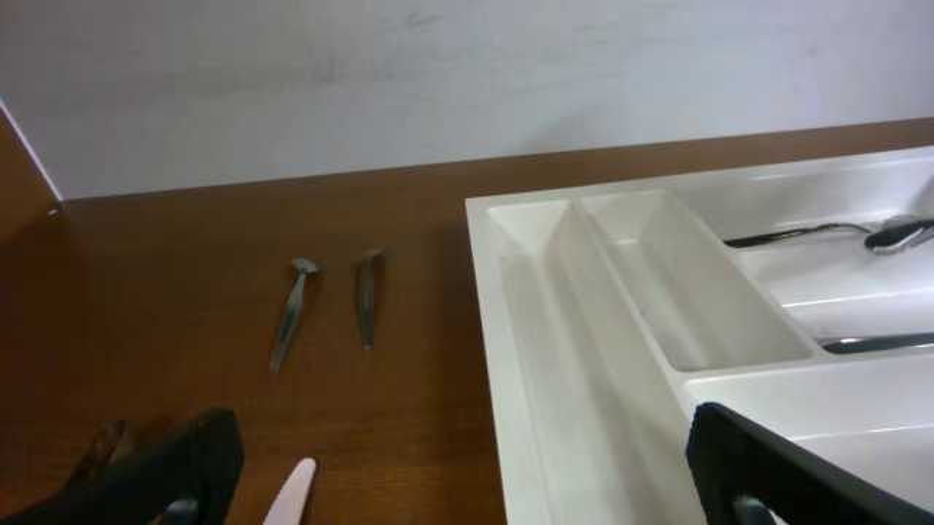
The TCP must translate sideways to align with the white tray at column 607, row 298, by 9.7 cm to the right.
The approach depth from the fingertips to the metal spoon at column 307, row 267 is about 31.5 cm.
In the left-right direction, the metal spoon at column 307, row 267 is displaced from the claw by 14.7 cm to the left.
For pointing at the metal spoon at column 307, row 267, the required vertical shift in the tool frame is down.
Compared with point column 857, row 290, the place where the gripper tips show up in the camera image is lower.
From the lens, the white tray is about 32.9 cm away.
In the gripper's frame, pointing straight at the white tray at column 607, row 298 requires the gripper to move down.
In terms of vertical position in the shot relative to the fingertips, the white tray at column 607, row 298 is further up.
